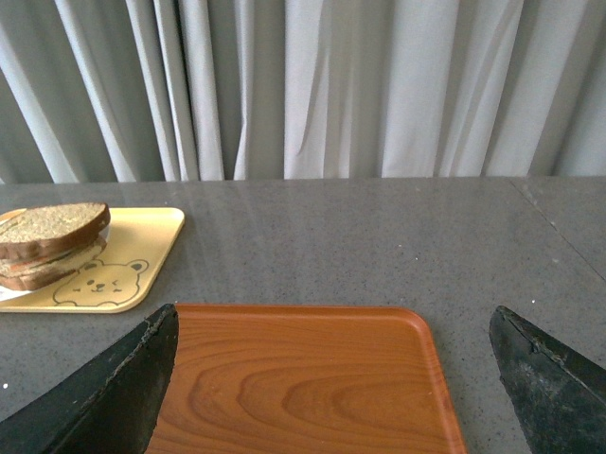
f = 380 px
**Question:** How far must you still advance to be level with the wooden tray at (270, 378)?
Options: 10.2 cm | 16.4 cm
**Answer:** 16.4 cm

**Question:** Up or down relative to the camera picture to get the arm pointing at the wooden tray at (270, 378)?
Options: down | up
**Answer:** down

**Question:** What direction, left or right, puts the gripper in line with the wooden tray at (270, 378)?
Options: right | left
**Answer:** left

